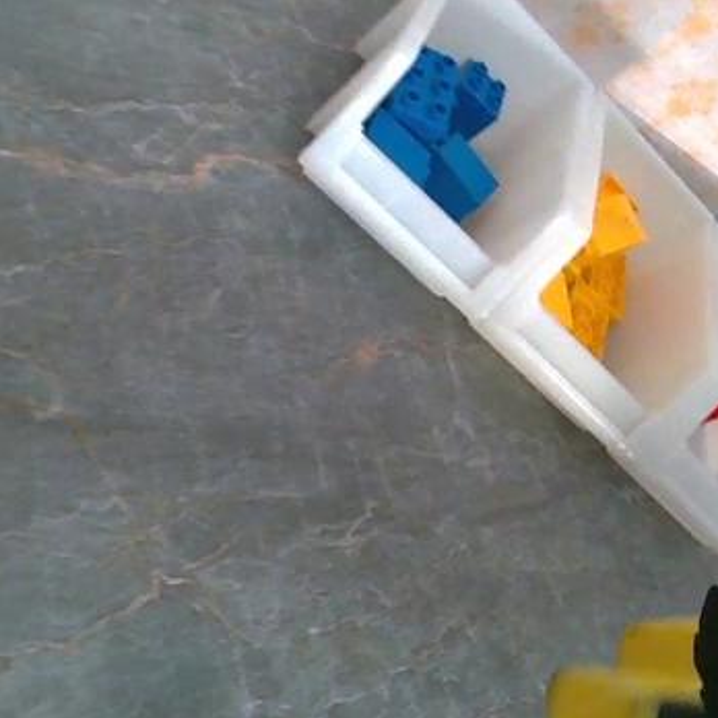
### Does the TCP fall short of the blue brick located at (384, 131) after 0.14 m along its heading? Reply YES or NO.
YES.

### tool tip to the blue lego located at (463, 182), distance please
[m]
0.367

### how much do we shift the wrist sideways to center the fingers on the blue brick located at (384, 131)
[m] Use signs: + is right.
0.043

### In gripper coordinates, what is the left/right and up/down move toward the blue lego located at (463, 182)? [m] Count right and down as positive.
[0.088, 0.046]

